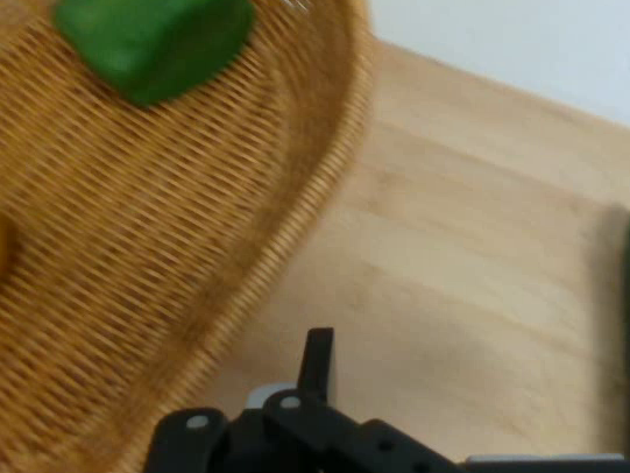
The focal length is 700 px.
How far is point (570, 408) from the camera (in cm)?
31.9
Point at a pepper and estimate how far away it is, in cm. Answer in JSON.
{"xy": [154, 42], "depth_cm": 30.8}
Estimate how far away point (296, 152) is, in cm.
35.3
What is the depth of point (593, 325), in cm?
33.0
